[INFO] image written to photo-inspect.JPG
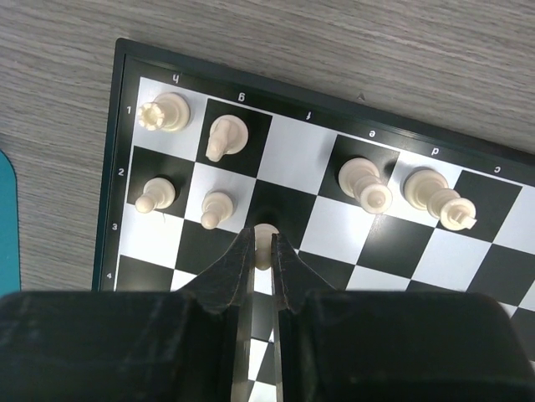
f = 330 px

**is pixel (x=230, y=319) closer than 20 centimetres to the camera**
Yes.

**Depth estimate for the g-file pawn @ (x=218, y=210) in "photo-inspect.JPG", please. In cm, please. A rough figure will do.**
16 centimetres from the camera.

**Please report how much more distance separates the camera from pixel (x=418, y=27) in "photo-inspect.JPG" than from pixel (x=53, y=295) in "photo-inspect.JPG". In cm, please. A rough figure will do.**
12 centimetres, approximately.

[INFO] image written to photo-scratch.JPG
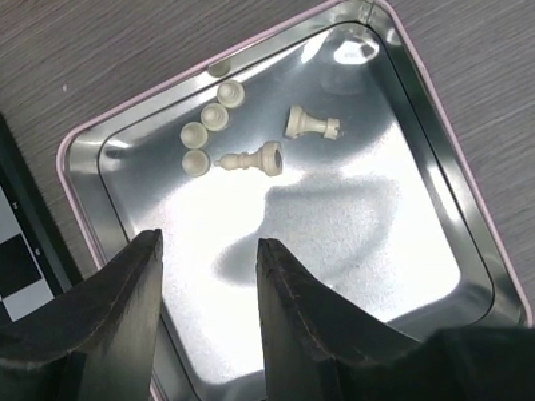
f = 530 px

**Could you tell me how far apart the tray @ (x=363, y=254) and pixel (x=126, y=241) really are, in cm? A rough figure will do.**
14 centimetres or so.

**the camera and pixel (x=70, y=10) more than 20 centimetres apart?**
Yes.

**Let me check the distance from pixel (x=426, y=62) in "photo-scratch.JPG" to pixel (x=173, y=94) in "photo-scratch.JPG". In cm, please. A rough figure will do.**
It's about 14 centimetres.

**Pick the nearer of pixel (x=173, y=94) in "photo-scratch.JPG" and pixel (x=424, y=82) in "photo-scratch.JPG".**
It looks like pixel (x=424, y=82) in "photo-scratch.JPG" is nearer.

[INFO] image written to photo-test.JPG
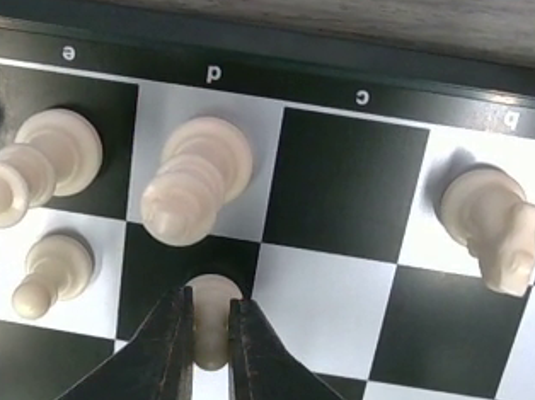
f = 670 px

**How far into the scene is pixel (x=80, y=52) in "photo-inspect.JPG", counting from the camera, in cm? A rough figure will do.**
About 16 centimetres from the camera.

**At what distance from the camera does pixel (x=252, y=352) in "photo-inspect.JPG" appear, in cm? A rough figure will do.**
20 centimetres or so.

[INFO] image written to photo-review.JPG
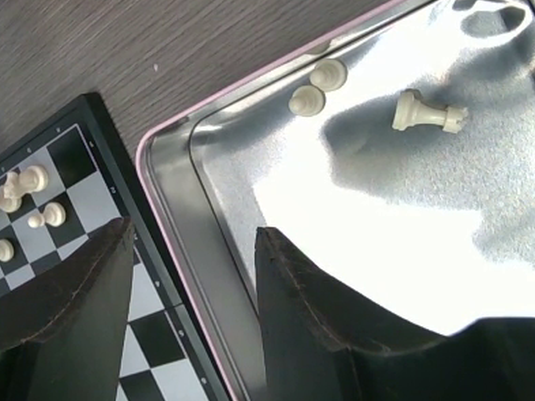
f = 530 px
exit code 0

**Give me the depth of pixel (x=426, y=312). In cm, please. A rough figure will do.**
The depth is 28 centimetres.

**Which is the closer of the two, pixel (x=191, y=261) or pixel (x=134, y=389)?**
Pixel (x=191, y=261) sits closer.

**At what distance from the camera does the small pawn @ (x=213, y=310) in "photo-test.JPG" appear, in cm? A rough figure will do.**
14 centimetres.

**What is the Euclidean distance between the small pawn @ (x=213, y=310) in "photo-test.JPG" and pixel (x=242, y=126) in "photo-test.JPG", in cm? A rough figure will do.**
They're about 4 centimetres apart.

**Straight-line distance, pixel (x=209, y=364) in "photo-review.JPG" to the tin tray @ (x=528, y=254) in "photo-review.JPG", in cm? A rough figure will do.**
About 18 centimetres.

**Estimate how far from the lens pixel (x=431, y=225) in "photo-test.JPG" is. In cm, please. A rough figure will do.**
Close to 15 centimetres.

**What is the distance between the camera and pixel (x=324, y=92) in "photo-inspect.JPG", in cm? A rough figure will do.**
Depth: 16 centimetres.

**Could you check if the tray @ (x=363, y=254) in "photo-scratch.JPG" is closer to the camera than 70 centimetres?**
Yes.

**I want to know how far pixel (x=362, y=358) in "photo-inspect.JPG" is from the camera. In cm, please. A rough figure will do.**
3 centimetres from the camera.

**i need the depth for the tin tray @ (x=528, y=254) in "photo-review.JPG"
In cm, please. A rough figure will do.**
Depth: 25 centimetres.

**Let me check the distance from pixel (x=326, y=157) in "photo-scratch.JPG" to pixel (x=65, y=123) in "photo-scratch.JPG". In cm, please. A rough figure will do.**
They're about 16 centimetres apart.

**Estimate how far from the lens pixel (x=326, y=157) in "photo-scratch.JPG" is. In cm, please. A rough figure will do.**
About 30 centimetres from the camera.

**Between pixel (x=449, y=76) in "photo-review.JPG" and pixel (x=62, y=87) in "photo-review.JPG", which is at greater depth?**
Pixel (x=62, y=87) in "photo-review.JPG" sits farther back.

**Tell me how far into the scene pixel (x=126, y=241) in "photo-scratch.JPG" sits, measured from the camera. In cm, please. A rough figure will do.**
The depth is 31 centimetres.

